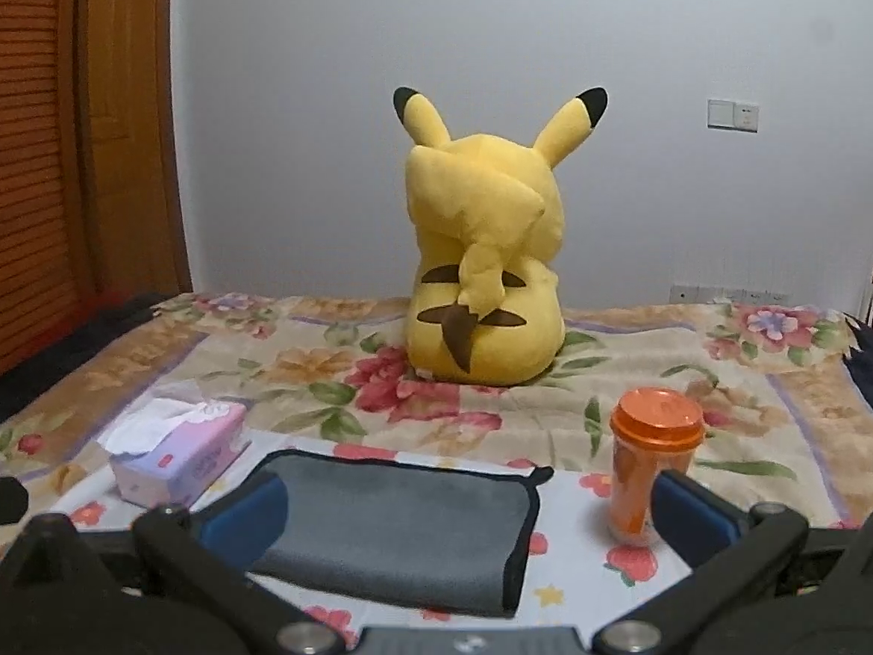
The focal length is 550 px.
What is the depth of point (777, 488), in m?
0.551
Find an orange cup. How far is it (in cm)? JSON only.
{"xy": [657, 427], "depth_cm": 42.1}
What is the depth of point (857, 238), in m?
1.536
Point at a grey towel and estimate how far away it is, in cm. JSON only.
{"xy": [388, 532], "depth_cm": 47.9}
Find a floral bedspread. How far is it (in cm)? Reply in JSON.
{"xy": [795, 434], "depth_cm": 65.1}
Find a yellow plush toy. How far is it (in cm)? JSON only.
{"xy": [483, 198], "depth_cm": 70.7}
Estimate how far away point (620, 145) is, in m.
1.598
